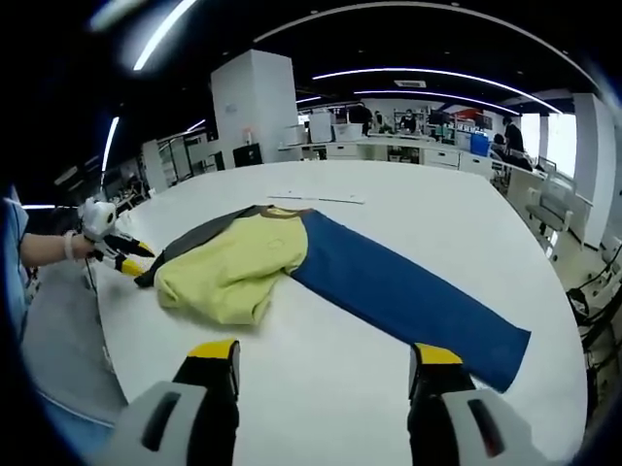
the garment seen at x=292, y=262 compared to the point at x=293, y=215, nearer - the garment seen at x=292, y=262
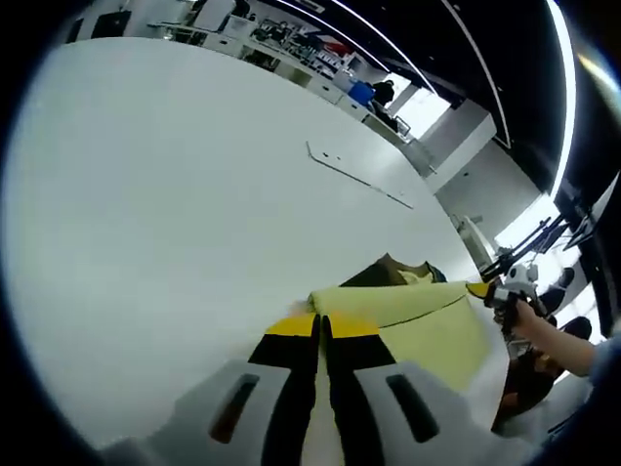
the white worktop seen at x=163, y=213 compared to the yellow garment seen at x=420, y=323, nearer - the white worktop
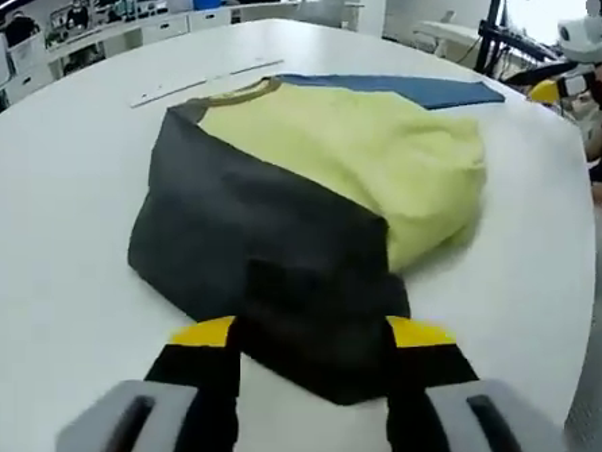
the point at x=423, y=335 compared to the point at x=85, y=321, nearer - the point at x=423, y=335
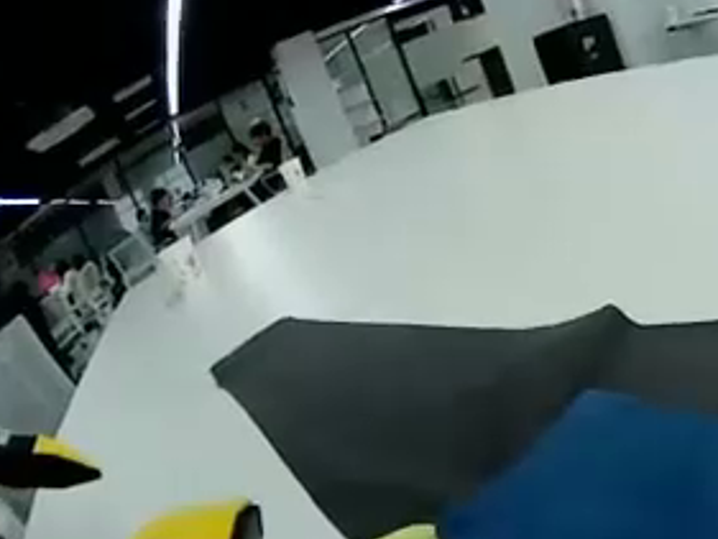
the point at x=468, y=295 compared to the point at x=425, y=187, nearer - the point at x=468, y=295
